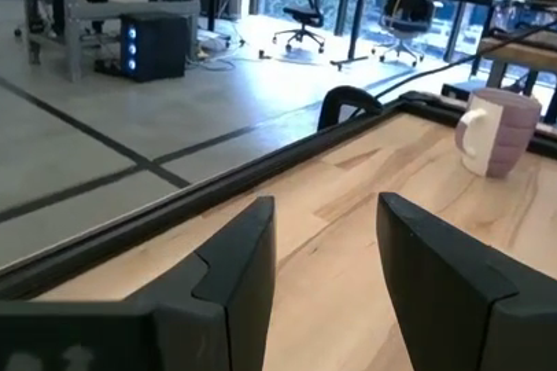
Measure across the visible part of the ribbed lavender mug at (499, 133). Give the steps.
True span ≈ 9.3 cm
Opposite edges: (461, 116), (526, 146)
Span in pixels = √((526 - 461)² + (146 - 116)²) = 72 px
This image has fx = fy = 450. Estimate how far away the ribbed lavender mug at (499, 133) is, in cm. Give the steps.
Depth = focal length · true span / span in pixels = 450 · 9.3 / 72 = 58.1 cm
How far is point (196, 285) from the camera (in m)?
0.063
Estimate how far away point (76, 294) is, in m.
0.311
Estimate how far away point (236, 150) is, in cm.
237.9
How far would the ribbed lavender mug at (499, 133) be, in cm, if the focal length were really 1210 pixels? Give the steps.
Depth = focal length · true span / span in pixels = 1210 · 9.3 / 72 = 156.3 cm
